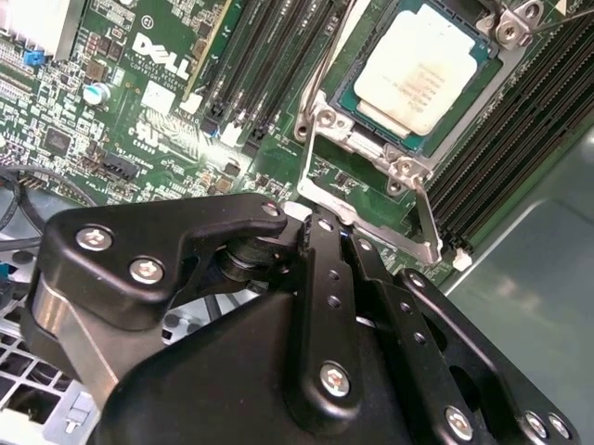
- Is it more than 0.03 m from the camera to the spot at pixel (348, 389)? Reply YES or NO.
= YES
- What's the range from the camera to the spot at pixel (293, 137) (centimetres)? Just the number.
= 18.1
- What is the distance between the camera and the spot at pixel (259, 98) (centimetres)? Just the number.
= 16.9
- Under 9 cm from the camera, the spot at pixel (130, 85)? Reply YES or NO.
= NO
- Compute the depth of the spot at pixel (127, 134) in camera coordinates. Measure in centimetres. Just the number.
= 18.0
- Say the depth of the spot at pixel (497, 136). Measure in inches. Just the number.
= 7.0
